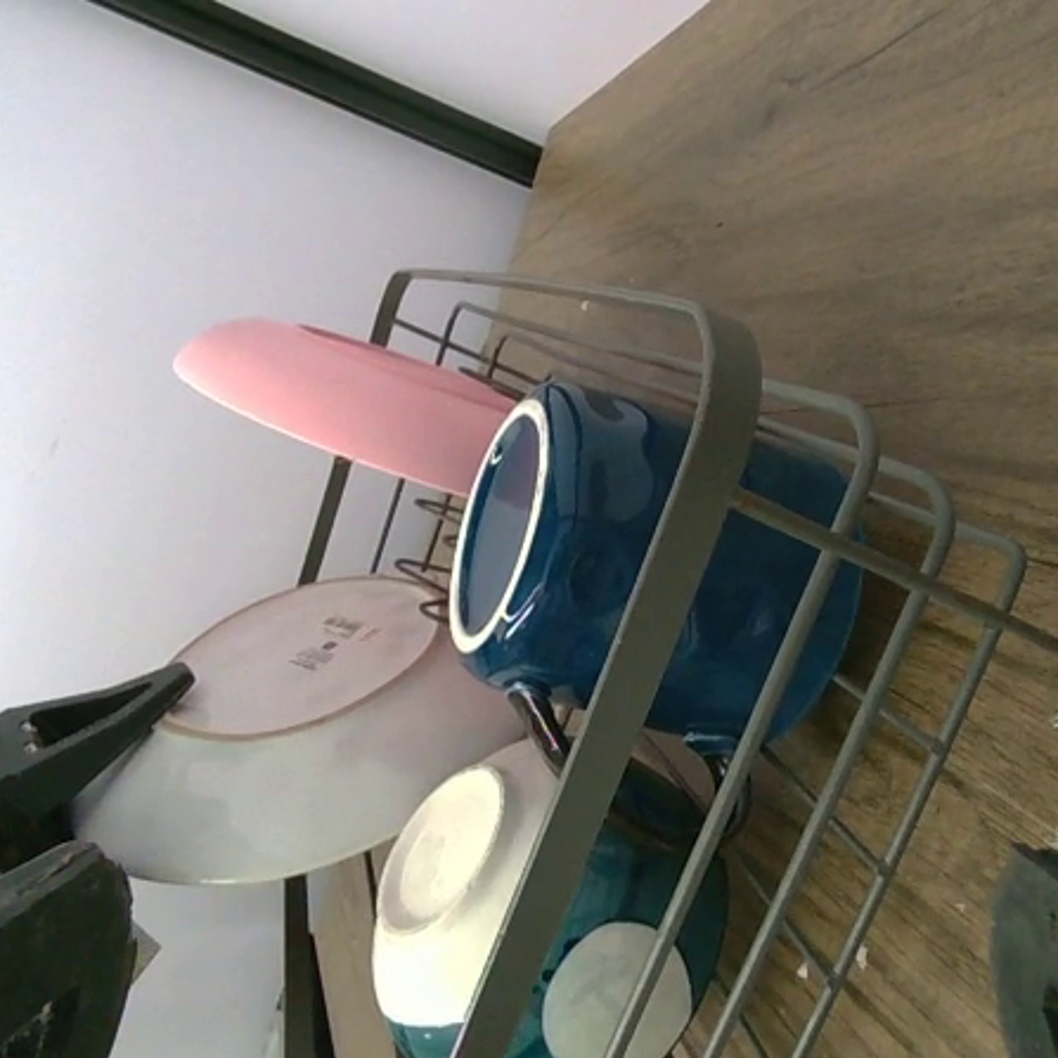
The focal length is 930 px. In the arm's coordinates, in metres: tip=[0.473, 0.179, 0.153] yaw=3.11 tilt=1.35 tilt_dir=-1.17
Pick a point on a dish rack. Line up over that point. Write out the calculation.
Dish rack: pixel (704, 439)
Where the gripper would land: right of the image
Error right in the image ≈ 0.008 m (measured parallel to the ground, though from here the point appears left of the landing spot)
Error up in the image ≈ 0.069 m
Image right, in the arm's axes = (cos(yaw), sin(yaw)) = (cos(3.11), sin(3.11)) = (-1.000, 0.032)
Image up, in the arm's axes = (-sin(yaw), cos(yaw)) = (-0.032, -1.000)
Move = error right * image right + error up * image up = 0.008 * (-1.000, 0.032) + 0.069 * (-0.032, -1.000) = (-0.010, -0.069) m
Target = tip + move = (0.473, 0.179) + (-0.010, -0.069) = (0.463, 0.110) m
Distance to move = sqrt((-0.010)^2 + (-0.069)^2) = 0.070 m
Lined up already (within 0.02 m)? 0.070 >= 0.02, so no
